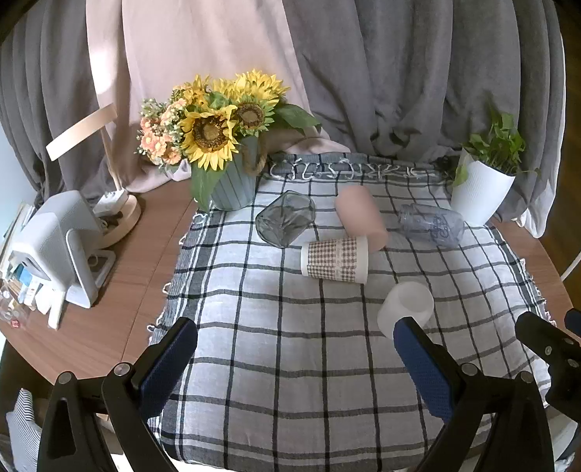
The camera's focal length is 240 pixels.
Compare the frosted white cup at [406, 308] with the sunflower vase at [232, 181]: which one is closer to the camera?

the frosted white cup

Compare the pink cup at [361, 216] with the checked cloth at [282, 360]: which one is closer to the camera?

the checked cloth

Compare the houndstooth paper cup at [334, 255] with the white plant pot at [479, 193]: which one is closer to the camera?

the houndstooth paper cup

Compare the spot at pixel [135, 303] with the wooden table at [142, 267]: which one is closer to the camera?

the spot at pixel [135, 303]

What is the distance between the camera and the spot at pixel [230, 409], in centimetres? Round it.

22 cm

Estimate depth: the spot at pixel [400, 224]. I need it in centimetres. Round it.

40 cm

